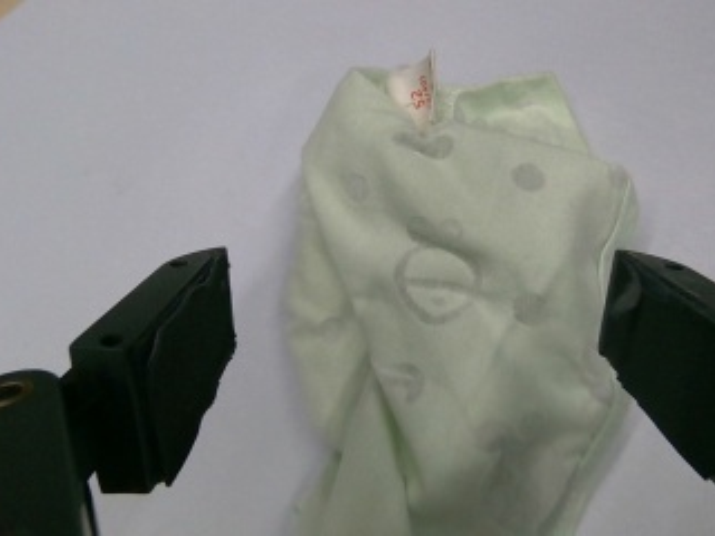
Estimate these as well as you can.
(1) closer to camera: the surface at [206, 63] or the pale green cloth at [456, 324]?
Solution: the pale green cloth at [456, 324]
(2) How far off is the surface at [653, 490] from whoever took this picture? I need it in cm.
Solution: 12.9 cm or so.
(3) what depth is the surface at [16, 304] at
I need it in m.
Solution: Close to 0.186 m.
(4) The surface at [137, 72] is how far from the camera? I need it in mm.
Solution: I'd estimate 228 mm.
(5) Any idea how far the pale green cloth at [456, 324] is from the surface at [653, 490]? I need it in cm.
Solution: ~7.4 cm
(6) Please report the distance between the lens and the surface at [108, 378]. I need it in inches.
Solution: It's roughly 2.7 in from the lens.
